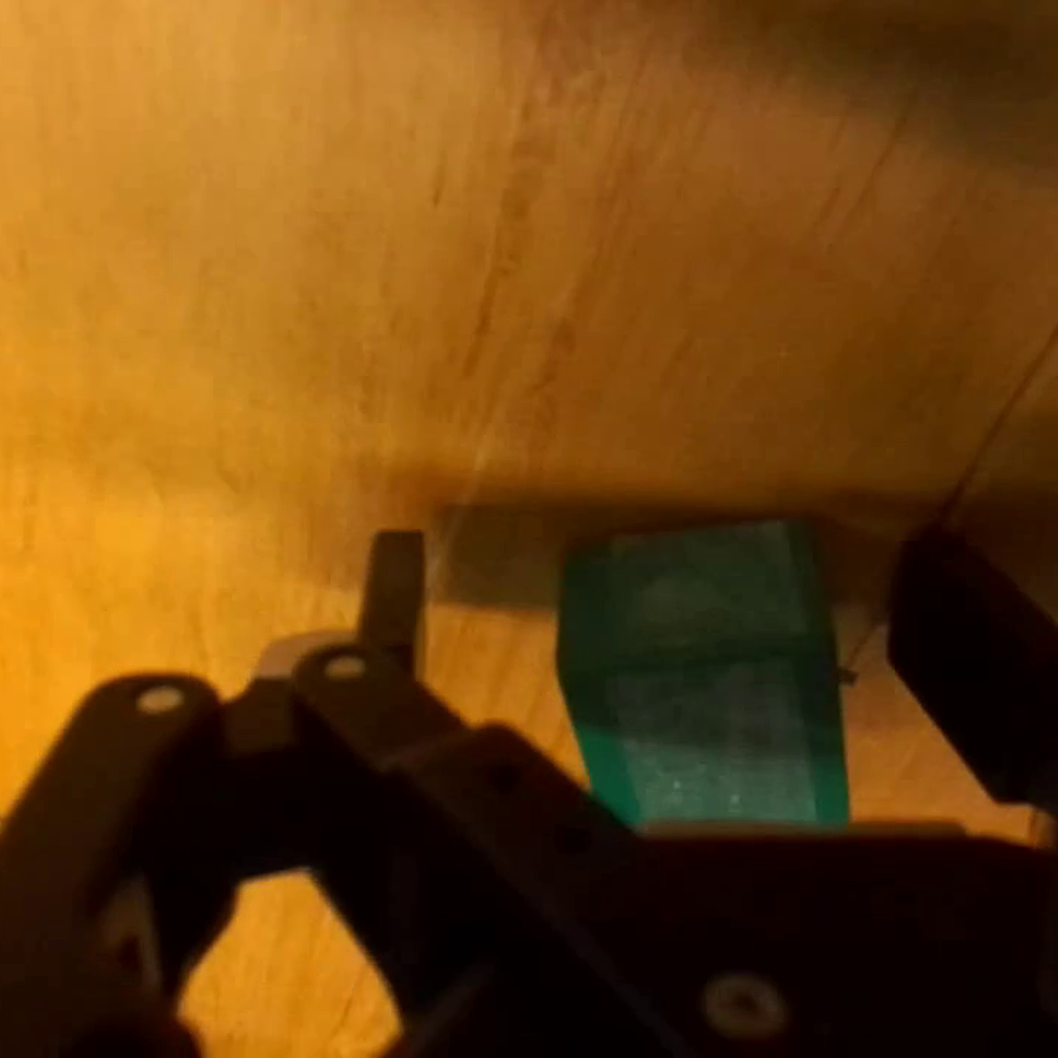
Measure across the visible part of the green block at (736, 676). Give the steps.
True size ~ 3.7 cm
Endpoints: (562, 689), (837, 670)
Size in the image = sqrt((837 - 562)**2 + (689 - 670)**2) = 276 px
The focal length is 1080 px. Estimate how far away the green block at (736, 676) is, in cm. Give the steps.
Depth = focal length * true size / size in the image = 1080 * 3.7 / 276 = 14.5 cm
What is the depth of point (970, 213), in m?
0.137
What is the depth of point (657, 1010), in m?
0.068
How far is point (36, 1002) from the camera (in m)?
0.075
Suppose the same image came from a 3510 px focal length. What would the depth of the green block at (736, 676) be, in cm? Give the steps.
Depth = focal length * true size / size in the image = 3510 * 3.7 / 276 = 47.1 cm
